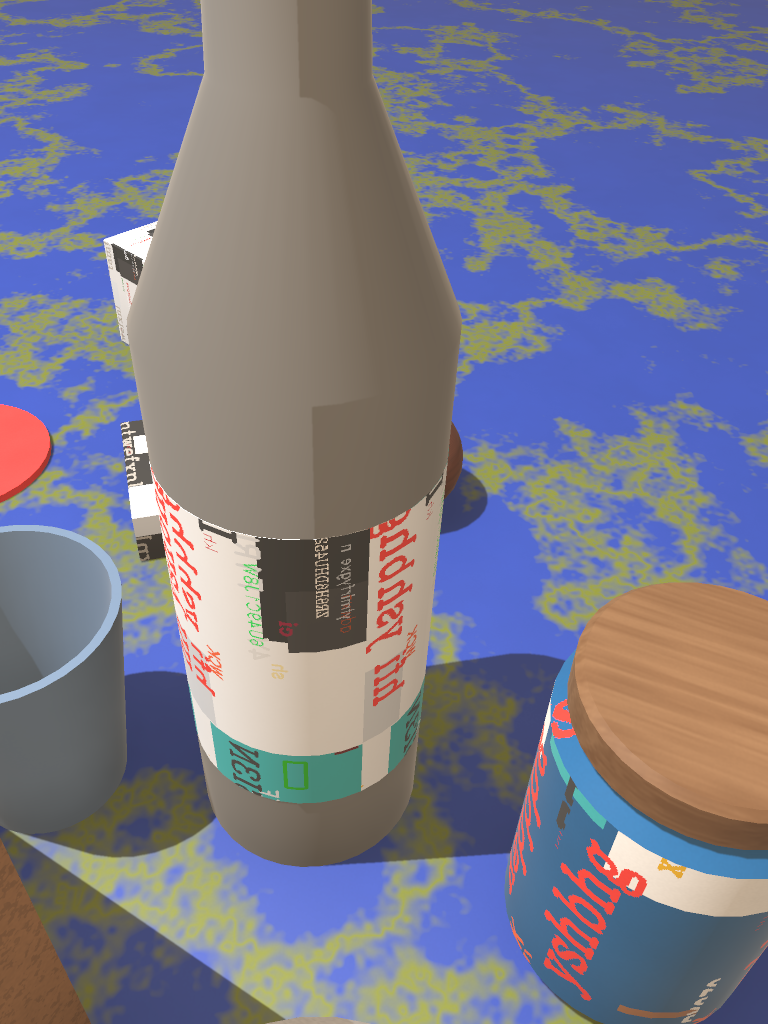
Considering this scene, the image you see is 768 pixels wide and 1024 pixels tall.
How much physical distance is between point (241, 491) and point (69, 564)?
13.1cm

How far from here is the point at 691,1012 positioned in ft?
0.81

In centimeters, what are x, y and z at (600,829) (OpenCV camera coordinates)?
(5.1, 7.5, 20.8)

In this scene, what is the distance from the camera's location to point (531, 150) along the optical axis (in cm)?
83.3

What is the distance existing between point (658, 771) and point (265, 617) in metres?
0.10

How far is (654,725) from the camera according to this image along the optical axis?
200mm

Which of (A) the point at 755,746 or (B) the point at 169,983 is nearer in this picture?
(A) the point at 755,746

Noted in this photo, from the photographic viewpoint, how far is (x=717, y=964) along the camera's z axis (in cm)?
22.6

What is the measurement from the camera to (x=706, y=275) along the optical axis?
2.118 ft

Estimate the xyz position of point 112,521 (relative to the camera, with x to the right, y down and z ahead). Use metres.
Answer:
(-0.130, 0.005, 0.422)

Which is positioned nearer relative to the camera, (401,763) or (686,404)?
(401,763)

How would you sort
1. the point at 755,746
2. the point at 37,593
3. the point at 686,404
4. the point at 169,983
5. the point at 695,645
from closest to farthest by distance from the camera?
the point at 755,746, the point at 695,645, the point at 169,983, the point at 37,593, the point at 686,404

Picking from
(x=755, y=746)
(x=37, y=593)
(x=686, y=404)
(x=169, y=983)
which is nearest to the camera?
(x=755, y=746)

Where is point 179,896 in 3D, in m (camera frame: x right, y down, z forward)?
(-0.067, 0.125, 0.287)

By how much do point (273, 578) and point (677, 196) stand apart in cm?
68.3

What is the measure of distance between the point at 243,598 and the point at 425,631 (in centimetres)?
6.3

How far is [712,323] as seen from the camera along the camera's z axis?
1.939ft

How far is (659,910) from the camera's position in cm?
21.1

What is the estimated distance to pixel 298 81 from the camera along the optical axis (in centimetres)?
15.5

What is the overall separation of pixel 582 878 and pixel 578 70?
3.434 feet

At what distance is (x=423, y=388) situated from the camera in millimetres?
186

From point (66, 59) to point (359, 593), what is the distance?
40.16 inches

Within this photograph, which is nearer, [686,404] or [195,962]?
[195,962]
